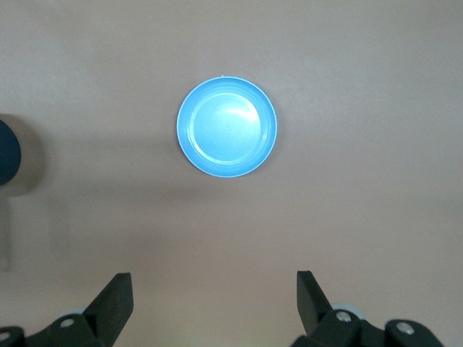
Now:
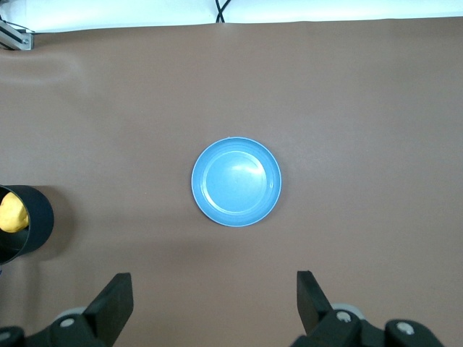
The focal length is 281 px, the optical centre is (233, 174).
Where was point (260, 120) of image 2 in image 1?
[260, 58]
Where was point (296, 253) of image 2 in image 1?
[283, 208]
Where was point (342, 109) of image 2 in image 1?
[356, 55]
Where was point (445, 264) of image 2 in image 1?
[429, 230]
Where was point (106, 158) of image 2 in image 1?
[79, 88]
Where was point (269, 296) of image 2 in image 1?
[250, 247]
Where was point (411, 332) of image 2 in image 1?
on the gripper
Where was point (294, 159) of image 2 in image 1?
[293, 108]
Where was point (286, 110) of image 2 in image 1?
[292, 49]
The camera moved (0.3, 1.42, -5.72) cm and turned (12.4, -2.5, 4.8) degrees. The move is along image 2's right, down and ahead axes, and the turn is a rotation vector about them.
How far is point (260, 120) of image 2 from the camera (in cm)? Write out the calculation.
Same point in image 1: (260, 58)
Lens distortion: small
Without the rotation = (260, 58) rotated by (-12.4, 2.5, -4.8) degrees = (264, 122)
Parallax in x = 264 - 260 = 4 px, too small to triangulate
Depth: about 64.1 cm
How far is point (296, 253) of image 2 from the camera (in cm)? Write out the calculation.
Same point in image 1: (283, 208)
Lens distortion: small
Without the rotation = (283, 208) rotated by (-12.4, 2.5, -4.8) degrees = (304, 268)
Parallax in y = 268 - 253 = 15 px
Pixels from centre = 268 - 174 = 94 px
Depth = (focal length * move down - pixels from centre * move ahead) / parallax = (281 * 1.42 - 94 * (-5.72)) / 15 = (399.02 - (-537.68)) / 15 = 936.7 / 15 = 62.4 cm
